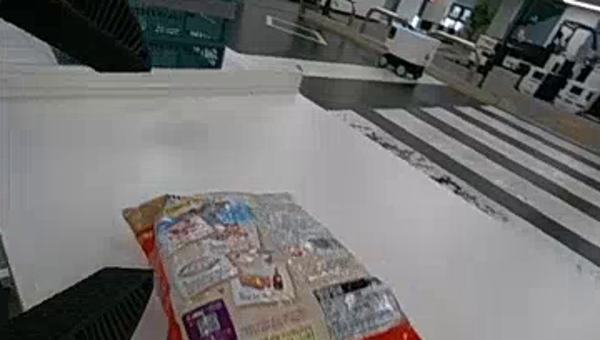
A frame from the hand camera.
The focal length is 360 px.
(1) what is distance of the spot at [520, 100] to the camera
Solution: 6.66 m
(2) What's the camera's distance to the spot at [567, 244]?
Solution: 2.40 m
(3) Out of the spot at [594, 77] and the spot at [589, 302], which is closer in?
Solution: The spot at [589, 302]
